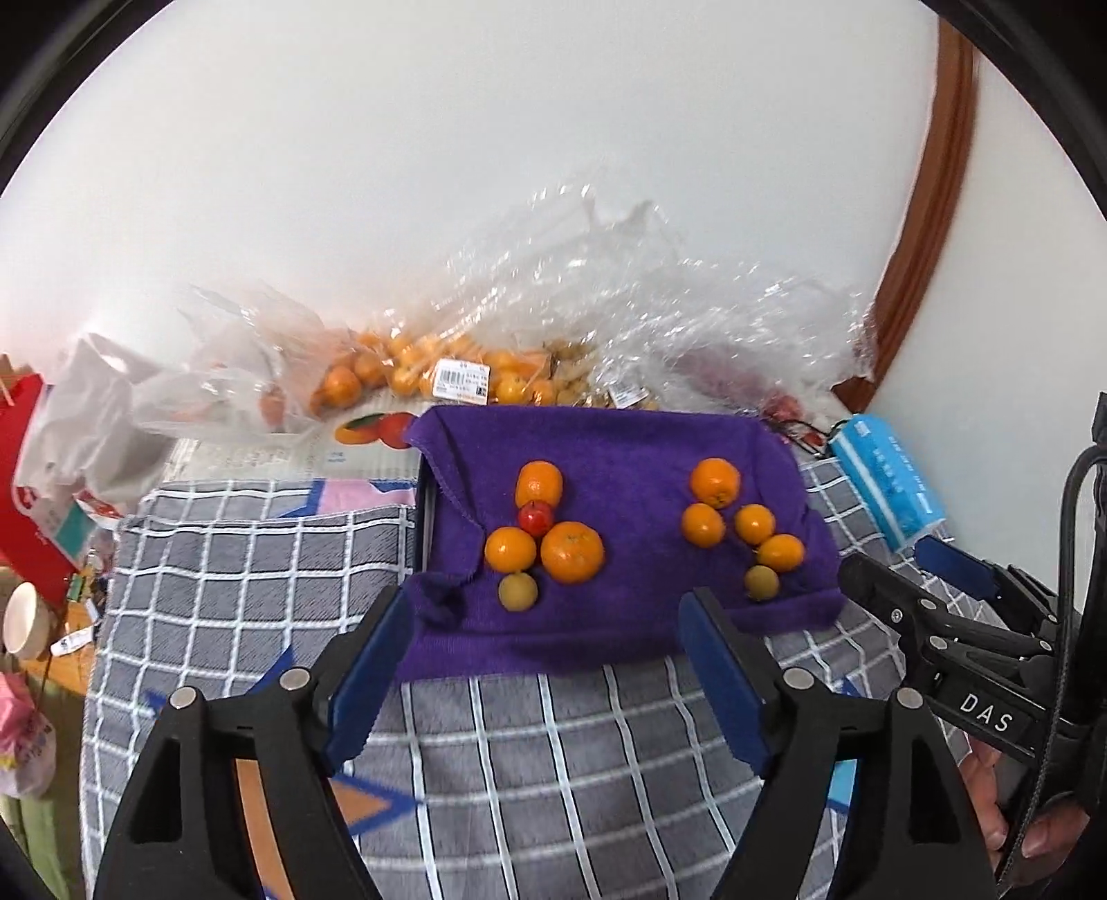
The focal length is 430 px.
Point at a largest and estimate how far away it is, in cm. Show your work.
Location: (571, 552)
Edge pixels: (550, 576), (593, 529)
Size in the image = √((593 − 550)² + (576 − 529)²) = 64 px
Real size ≈ 4.2 cm
Depth = focal length × real size / size in the image = 430 × 4.2 / 64 = 28.2 cm
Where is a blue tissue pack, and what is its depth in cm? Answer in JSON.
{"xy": [885, 478], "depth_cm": 35.0}
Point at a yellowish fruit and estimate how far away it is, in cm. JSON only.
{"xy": [517, 592], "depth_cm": 25.7}
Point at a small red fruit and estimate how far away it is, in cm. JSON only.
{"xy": [535, 518], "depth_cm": 28.1}
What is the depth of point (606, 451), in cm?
37.9
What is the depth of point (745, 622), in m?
0.250
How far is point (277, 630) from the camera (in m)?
0.228
